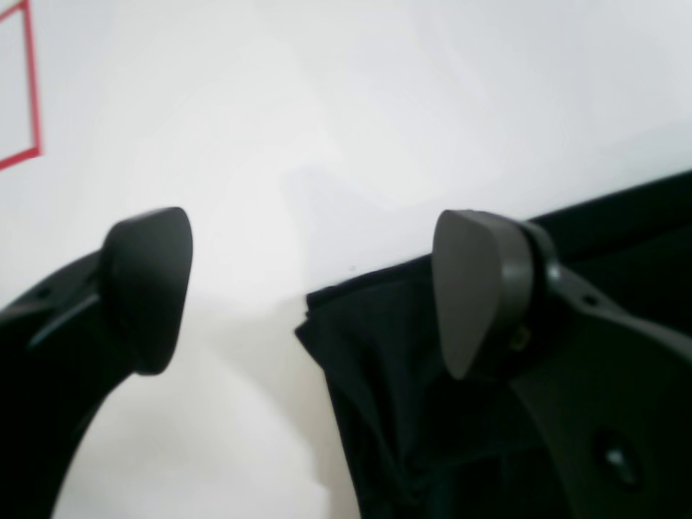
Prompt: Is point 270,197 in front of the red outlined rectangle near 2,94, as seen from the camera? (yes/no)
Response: yes

